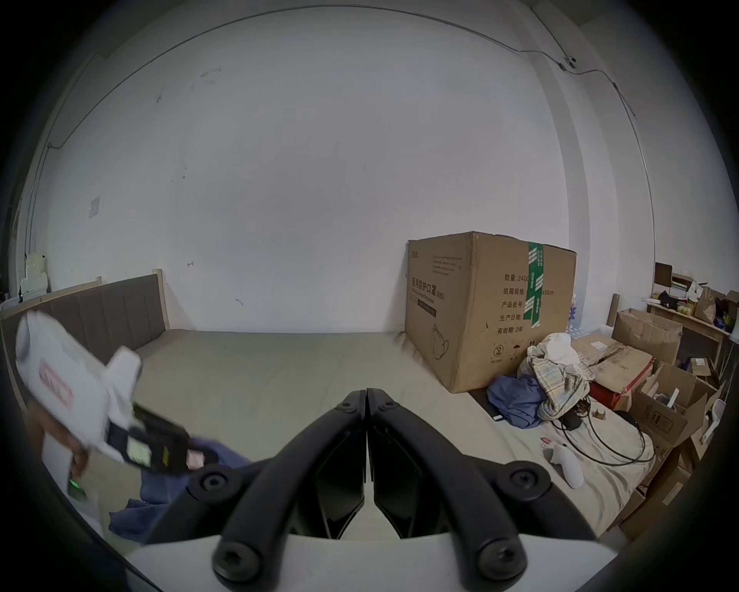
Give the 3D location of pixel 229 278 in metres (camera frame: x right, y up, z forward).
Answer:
(-0.773, 0.100, 1.045)

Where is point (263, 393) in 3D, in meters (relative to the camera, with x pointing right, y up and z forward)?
(-0.328, -0.298, 0.583)

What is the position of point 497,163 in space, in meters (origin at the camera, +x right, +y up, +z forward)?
(0.823, 0.862, 1.090)

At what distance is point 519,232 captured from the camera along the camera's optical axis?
1.204 m

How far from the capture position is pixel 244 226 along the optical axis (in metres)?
1.004

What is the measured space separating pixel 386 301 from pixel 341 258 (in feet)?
1.093

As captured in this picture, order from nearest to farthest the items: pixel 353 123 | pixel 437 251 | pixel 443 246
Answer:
1. pixel 443 246
2. pixel 437 251
3. pixel 353 123

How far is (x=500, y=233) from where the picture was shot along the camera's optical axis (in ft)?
3.899

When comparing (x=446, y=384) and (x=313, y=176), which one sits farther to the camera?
(x=313, y=176)

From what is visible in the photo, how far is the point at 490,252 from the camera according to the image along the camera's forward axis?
54.6cm

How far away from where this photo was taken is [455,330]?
0.638 meters

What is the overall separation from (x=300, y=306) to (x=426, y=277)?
664 mm

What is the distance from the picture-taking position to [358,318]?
3.871 feet

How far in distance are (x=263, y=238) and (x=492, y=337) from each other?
43.69 inches

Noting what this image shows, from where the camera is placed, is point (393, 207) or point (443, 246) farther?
point (393, 207)

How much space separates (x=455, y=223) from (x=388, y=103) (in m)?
0.827

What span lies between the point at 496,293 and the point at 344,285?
2.484 ft

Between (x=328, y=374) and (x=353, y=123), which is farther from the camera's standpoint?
(x=353, y=123)

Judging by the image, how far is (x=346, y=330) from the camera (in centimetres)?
119.3

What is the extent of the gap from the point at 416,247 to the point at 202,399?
1051 millimetres

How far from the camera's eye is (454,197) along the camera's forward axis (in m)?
1.110

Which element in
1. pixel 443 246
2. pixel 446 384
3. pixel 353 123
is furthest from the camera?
pixel 353 123

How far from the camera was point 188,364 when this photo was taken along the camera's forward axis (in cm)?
66.7
